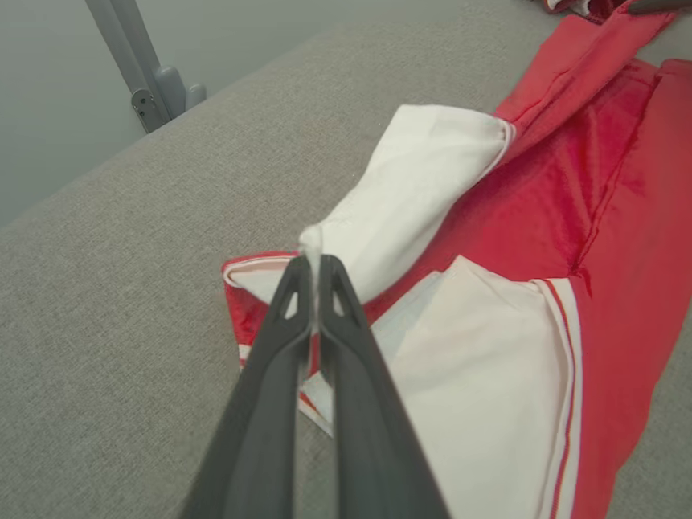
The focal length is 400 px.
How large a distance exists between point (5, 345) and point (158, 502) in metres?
0.140

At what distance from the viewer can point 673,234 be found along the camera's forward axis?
0.271m

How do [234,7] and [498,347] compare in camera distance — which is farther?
[234,7]

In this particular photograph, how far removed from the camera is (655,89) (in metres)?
0.339

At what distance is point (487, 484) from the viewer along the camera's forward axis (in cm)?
18.8

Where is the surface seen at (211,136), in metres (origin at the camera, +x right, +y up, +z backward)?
(-0.115, 0.106, -0.322)

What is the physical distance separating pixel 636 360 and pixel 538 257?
0.243 ft

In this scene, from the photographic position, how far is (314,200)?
0.903ft

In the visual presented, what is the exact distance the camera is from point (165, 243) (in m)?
0.255

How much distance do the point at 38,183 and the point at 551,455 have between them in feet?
2.239

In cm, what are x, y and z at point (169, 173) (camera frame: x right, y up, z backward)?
(-14.1, 7.0, -29.7)

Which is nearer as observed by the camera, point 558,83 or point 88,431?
point 88,431

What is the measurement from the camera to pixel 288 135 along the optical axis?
12.39 inches

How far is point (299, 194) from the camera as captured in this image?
27.8cm

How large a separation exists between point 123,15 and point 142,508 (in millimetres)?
603

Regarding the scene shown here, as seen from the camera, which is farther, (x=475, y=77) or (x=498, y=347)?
(x=475, y=77)

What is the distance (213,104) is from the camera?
0.354 meters

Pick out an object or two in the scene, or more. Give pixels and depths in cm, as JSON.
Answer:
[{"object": "grey metal post", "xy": [134, 59], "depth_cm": 54.2}]
